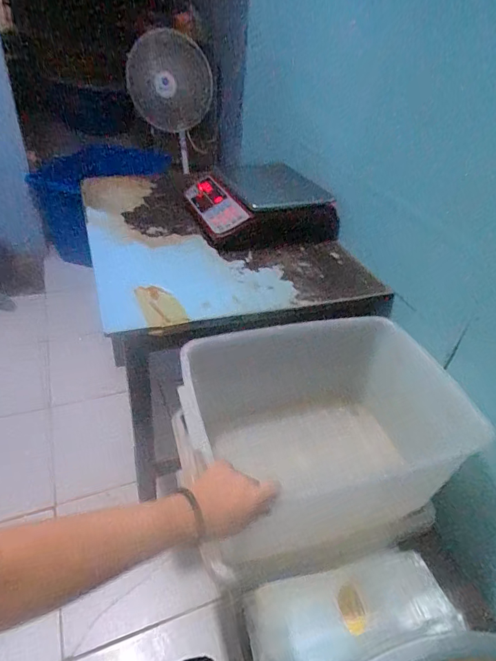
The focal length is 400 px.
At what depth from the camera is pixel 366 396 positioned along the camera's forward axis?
845 millimetres

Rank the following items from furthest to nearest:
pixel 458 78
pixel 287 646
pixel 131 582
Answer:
1. pixel 131 582
2. pixel 458 78
3. pixel 287 646

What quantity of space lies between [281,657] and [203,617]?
1.746 ft

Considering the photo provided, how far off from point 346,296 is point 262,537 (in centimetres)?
50.4

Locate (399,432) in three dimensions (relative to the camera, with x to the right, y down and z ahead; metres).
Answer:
(0.306, 0.206, 0.814)

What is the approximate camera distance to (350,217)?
101.5 cm

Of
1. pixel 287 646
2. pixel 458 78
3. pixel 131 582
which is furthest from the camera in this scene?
pixel 131 582

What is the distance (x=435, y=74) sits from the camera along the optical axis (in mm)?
792

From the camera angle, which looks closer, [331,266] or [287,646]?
[287,646]

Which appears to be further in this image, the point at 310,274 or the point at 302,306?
the point at 310,274

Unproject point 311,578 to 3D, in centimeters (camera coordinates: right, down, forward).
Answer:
(10.3, 40.3, 65.5)

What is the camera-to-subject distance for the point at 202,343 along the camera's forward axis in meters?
0.710

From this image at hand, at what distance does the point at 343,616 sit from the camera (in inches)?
24.11

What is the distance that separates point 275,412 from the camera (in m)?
0.858

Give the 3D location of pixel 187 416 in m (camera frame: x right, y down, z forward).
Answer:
(-0.106, 0.149, 0.702)

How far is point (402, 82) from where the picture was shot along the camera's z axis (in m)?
0.804

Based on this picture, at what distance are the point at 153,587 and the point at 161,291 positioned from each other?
0.784 meters

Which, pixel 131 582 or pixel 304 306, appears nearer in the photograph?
pixel 304 306

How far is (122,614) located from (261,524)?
0.520 meters

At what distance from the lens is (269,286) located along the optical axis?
856 millimetres

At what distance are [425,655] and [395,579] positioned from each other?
21.3 cm

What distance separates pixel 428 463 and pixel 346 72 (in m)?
0.771

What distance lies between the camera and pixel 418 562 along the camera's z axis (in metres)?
0.678
